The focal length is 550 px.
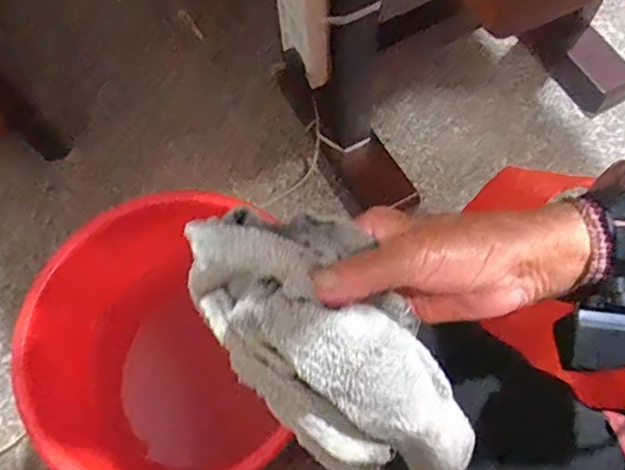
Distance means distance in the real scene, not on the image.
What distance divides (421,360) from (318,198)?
638 millimetres

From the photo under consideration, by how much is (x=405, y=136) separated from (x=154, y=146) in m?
0.42

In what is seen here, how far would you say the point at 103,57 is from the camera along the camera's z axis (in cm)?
92.8

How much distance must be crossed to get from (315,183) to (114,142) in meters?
0.35

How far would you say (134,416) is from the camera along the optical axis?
0.64 meters

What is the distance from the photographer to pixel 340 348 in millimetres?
235

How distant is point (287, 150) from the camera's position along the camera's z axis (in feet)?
3.06

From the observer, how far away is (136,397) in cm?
64.6

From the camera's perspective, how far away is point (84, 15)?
915 millimetres

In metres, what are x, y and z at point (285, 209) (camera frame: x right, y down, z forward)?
(-0.041, -0.041, 0.885)

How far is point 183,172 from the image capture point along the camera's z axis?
950mm

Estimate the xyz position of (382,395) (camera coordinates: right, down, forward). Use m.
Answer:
(0.032, 0.072, 0.244)

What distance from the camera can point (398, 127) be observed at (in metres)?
0.93

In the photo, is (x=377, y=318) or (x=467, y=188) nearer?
(x=377, y=318)

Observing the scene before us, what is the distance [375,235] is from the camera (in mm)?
294

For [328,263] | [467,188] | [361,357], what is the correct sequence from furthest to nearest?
1. [467,188]
2. [328,263]
3. [361,357]

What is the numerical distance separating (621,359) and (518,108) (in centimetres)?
75.8

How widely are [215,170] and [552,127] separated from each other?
0.59 meters

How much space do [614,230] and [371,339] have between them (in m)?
0.16

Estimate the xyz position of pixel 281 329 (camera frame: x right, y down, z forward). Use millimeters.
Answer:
(-13, 41, 239)

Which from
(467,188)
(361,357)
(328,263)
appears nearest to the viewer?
(361,357)

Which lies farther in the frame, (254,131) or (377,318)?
(254,131)

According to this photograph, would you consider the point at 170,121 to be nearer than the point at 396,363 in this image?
No
